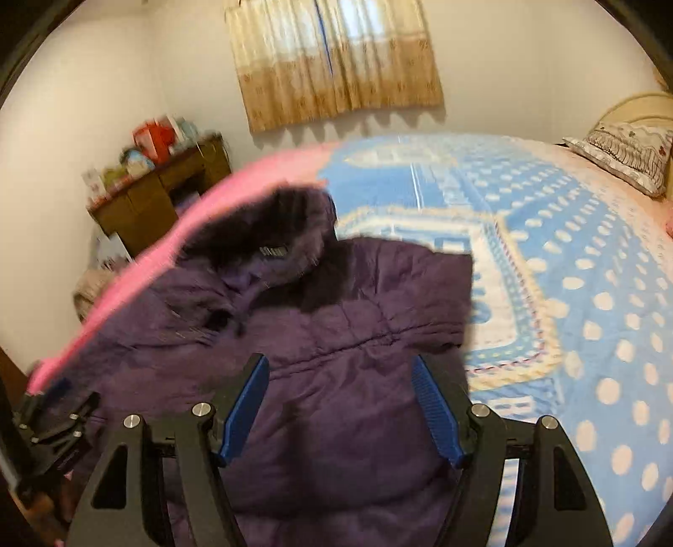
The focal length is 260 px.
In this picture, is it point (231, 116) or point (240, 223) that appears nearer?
point (240, 223)

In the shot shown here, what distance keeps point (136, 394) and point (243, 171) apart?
900mm

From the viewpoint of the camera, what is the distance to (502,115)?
125.8 cm

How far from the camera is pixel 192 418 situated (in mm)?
66

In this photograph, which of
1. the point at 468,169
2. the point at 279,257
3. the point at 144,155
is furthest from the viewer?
the point at 144,155

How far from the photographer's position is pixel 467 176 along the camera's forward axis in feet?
1.668

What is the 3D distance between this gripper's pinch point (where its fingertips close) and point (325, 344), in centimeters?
8.0

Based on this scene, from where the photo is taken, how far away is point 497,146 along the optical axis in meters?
0.717

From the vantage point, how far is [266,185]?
0.666m

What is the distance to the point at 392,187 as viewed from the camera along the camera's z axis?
505mm

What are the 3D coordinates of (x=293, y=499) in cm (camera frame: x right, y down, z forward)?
(-2.9, 13.2, 12.2)

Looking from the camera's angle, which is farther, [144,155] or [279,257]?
[144,155]

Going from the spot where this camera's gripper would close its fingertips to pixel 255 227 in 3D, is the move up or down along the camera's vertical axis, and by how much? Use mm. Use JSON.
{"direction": "up", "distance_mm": 120}

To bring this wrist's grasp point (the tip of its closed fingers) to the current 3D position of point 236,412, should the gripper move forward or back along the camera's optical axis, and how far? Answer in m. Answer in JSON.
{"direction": "back", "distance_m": 0.056}

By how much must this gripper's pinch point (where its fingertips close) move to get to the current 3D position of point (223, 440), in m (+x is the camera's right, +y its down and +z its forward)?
(-0.036, 0.009, -0.067)

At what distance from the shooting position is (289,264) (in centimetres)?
26.0

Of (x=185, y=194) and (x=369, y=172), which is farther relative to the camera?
(x=185, y=194)

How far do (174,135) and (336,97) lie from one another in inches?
52.59

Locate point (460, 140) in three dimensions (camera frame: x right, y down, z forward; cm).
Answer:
(46.0, -56.0, 79.8)

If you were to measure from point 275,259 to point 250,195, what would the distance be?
36.6cm

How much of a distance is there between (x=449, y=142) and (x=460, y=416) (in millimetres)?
977

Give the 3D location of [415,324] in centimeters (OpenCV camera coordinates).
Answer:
(5.9, 2.8, 19.5)

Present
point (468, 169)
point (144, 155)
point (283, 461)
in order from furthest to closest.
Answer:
point (144, 155), point (468, 169), point (283, 461)

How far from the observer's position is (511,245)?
0.305 meters

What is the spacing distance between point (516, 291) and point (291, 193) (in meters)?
0.306

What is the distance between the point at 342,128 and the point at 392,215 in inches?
63.35

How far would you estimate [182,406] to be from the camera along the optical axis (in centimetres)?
21.2
